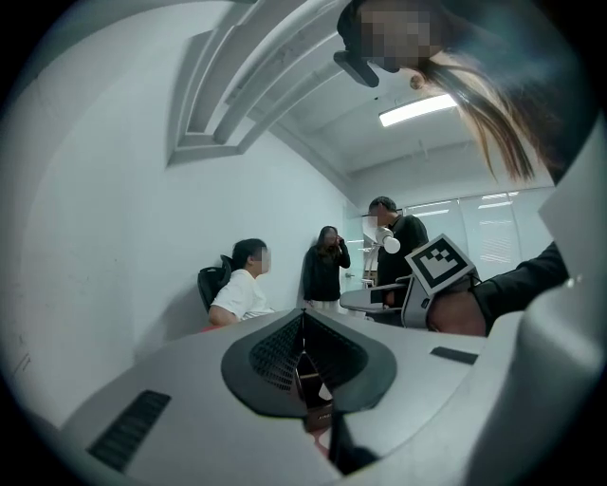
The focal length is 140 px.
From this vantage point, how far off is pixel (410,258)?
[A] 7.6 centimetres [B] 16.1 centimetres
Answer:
B
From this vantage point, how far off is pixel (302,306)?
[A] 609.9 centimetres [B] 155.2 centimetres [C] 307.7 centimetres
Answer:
B
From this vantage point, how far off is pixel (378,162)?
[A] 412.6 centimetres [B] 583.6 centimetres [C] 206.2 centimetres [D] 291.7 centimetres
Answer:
D
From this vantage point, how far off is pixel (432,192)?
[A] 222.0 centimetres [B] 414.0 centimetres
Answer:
A
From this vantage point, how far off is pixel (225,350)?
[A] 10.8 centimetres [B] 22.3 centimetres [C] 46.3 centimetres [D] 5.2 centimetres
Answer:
D
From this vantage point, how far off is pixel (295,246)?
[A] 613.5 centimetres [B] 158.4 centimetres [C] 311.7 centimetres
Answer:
B
